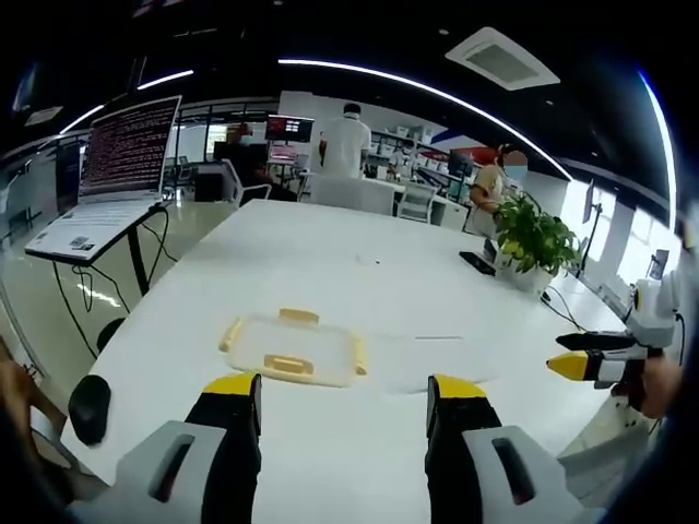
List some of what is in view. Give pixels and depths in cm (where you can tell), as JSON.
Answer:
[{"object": "white table", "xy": [359, 273], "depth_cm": 54.3}, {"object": "clear food container", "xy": [293, 346]}, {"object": "black mouse", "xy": [89, 407]}]

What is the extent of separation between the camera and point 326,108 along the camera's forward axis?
4.370 metres

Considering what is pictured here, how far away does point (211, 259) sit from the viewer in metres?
0.476

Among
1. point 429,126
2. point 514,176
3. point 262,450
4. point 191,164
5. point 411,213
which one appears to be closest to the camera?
point 262,450

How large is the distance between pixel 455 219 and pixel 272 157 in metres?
2.952

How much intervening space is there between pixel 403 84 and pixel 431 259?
4897mm

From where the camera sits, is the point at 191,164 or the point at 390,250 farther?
the point at 191,164

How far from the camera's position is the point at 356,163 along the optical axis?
2.468 meters

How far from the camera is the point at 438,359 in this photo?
333 mm

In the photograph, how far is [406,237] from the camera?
2.909 ft

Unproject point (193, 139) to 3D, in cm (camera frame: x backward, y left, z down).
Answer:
(-352.2, 324.1, -279.1)

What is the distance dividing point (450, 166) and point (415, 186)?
5.866 ft

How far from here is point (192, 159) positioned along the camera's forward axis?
371.2cm

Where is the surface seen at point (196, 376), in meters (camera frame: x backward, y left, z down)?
(-0.224, 0.190, 0.133)

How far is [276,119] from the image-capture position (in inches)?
106.80

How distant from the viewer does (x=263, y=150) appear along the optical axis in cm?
312.5

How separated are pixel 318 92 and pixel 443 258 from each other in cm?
535.5

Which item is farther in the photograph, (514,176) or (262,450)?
(514,176)
